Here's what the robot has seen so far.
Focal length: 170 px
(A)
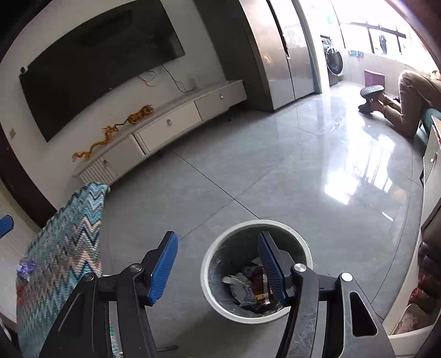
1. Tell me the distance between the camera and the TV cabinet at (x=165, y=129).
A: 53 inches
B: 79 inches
A
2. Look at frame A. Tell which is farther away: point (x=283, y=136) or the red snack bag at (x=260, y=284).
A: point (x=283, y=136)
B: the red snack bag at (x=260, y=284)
A
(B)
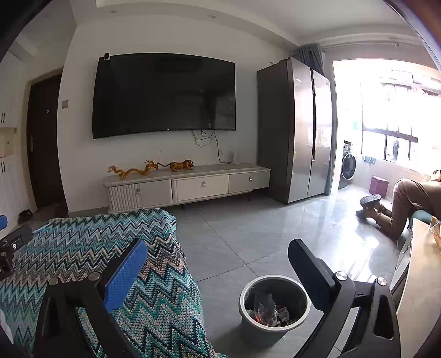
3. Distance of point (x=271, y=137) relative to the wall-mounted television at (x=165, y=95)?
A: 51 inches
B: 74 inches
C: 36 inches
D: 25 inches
A
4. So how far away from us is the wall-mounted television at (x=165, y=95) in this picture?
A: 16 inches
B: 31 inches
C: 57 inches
C
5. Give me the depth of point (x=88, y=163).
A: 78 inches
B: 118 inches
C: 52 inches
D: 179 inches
C
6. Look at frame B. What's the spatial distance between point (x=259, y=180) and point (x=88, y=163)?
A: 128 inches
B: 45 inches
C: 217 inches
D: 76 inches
D
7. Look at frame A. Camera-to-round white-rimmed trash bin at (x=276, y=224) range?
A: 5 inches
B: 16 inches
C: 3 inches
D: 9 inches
B
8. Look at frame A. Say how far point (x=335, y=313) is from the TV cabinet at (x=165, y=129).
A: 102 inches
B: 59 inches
B
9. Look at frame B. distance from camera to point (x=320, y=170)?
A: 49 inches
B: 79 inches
B
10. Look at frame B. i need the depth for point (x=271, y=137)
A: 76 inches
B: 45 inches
A
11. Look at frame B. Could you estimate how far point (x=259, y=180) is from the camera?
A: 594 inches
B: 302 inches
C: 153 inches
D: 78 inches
D
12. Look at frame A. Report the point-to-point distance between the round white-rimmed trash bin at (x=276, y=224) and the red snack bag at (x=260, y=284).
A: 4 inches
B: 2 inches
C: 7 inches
C
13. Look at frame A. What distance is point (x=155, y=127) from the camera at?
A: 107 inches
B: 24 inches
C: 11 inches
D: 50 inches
D
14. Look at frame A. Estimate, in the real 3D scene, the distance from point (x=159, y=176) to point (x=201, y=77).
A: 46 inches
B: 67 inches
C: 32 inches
A
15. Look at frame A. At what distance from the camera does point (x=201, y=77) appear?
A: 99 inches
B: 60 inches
B
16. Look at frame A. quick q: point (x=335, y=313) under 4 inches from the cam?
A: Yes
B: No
A
